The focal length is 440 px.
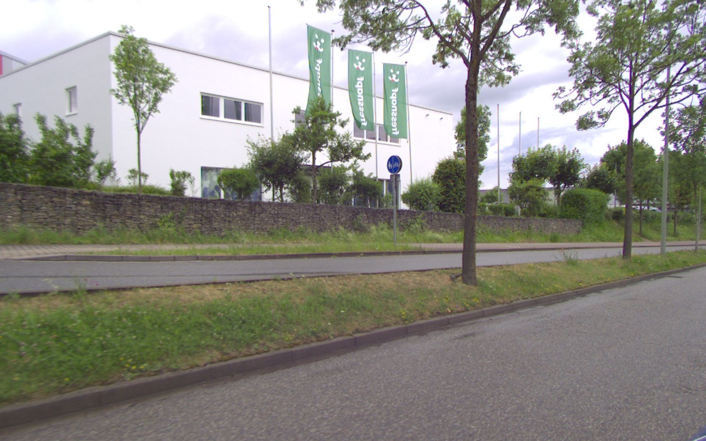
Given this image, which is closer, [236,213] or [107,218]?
[107,218]

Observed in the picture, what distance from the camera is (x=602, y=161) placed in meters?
41.3

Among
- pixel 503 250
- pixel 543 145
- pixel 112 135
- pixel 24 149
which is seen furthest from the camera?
pixel 543 145

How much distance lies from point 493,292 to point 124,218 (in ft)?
35.1

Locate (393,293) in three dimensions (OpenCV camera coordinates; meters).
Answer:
(0.67, 1.16, 7.32)

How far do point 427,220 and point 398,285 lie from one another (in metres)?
14.8

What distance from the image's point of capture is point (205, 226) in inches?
590

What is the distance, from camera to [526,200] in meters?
31.4

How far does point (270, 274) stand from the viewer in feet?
25.3

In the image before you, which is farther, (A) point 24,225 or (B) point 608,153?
(B) point 608,153

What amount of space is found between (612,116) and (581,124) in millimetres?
1220

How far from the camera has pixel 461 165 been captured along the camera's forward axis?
25.4m

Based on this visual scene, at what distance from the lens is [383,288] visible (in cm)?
743

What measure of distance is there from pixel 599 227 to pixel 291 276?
35.1 metres

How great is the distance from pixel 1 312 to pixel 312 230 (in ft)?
44.3

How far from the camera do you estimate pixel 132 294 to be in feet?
17.1

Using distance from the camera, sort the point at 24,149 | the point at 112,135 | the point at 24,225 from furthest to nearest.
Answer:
the point at 112,135 > the point at 24,149 > the point at 24,225

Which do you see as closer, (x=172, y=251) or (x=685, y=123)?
(x=172, y=251)

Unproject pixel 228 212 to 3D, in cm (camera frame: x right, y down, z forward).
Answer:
(-436, -26, 1541)

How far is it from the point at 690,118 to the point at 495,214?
32.8 ft

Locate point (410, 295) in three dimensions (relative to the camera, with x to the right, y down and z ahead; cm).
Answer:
(95, 120, 742)

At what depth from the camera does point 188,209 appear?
14568mm

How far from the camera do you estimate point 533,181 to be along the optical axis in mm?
30664
